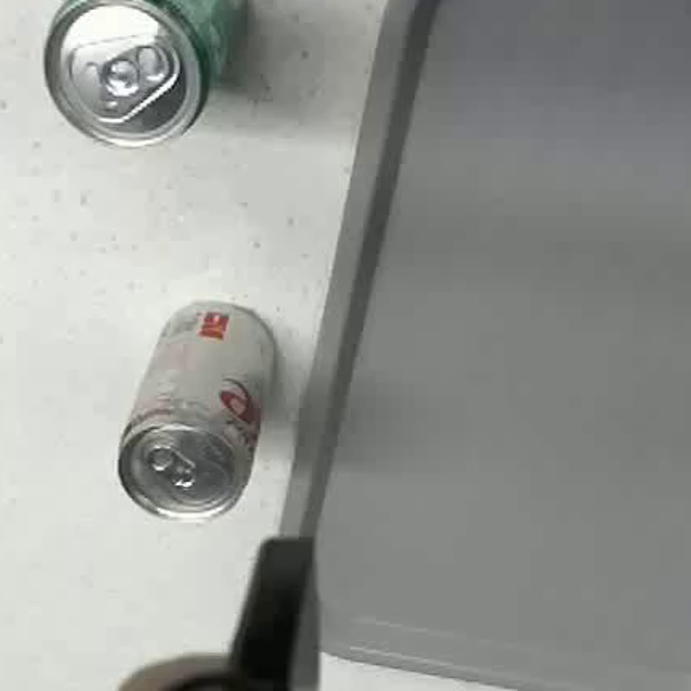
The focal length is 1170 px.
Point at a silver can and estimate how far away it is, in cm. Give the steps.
Position in the image: (198, 413)
Endpoints: (138, 389), (260, 433)
Span in the image = √((260 - 138)² + (433 - 389)²) = 130 px
Actual span ≈ 5.6 cm
Distance from the camera = focal length · actual span / span in the image = 1170 · 5.6 / 130 = 50.4 cm
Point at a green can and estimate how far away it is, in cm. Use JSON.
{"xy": [151, 32], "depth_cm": 39.4}
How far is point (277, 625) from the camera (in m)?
0.13
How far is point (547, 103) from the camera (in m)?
0.50
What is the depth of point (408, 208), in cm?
53.2
